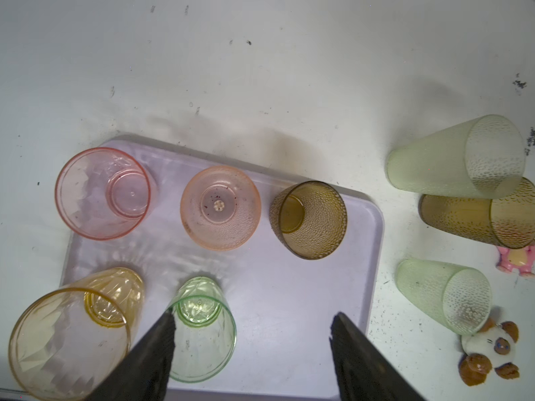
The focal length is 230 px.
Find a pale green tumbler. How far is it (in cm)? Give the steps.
Position in the image: (448, 290)
Edge pixels: (428, 315), (459, 265)
Span in pixels = √((459 - 428)² + (315 - 265)²) = 59 px
Real span ≈ 6.6 cm
Depth = focal length × real span / span in pixels = 230 × 6.6 / 59 = 25.7 cm
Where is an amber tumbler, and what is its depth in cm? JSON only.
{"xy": [501, 222], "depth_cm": 28.8}
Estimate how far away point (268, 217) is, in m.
0.295
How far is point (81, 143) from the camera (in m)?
0.258
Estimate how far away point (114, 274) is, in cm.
22.3
